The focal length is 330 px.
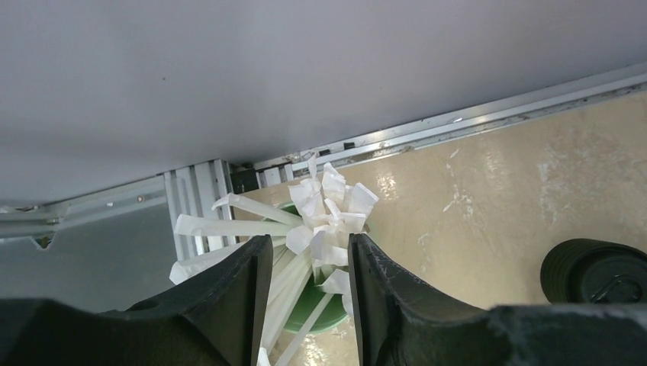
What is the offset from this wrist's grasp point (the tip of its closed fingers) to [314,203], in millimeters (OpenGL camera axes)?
(0, 15, -43)

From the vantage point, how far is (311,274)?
0.276m

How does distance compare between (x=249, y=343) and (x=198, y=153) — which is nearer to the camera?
(x=249, y=343)

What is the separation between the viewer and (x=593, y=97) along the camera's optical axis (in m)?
0.386

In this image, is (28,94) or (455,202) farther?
(455,202)

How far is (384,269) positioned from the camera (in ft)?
0.326

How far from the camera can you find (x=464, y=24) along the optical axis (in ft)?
0.750

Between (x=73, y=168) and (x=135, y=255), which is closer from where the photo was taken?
(x=73, y=168)

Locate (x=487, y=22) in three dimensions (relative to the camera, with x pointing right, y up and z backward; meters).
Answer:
(0.115, 0.118, -0.234)

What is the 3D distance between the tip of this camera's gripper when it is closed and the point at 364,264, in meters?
0.043

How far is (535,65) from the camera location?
0.327 meters

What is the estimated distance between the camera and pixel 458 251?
0.386 meters

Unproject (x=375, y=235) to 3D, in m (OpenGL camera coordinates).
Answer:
(0.057, -0.062, -0.405)

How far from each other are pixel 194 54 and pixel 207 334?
18.3 cm

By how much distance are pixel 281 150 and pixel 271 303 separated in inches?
10.09

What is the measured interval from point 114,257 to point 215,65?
0.386m

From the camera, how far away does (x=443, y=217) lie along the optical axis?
1.285 feet

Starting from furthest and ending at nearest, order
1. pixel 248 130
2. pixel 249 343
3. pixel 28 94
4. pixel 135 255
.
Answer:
pixel 135 255, pixel 248 130, pixel 28 94, pixel 249 343

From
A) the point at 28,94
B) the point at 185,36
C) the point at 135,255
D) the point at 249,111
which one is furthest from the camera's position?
the point at 135,255

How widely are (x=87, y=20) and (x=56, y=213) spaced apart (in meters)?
0.459

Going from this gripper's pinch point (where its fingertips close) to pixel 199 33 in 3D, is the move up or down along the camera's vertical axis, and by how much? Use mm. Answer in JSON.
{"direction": "up", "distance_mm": 110}

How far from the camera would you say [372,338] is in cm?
9.2

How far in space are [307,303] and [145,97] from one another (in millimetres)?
206

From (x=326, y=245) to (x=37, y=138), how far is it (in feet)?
0.860

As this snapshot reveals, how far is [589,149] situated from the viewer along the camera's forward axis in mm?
367

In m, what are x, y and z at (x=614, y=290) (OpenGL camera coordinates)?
(0.264, -0.096, -0.299)

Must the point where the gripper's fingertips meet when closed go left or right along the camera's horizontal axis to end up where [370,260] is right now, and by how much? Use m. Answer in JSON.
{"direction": "right", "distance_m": 0.022}
